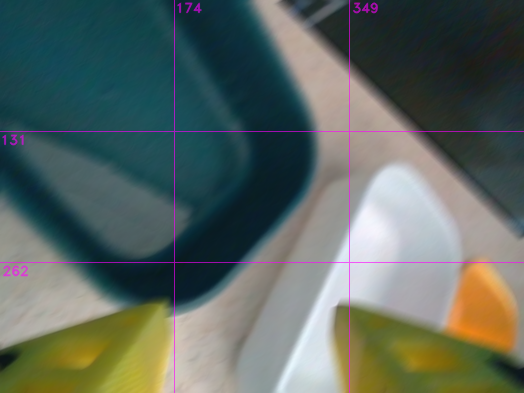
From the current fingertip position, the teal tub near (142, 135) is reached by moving 73 millimetres left, 6 millimetres up and 150 millimetres forward.
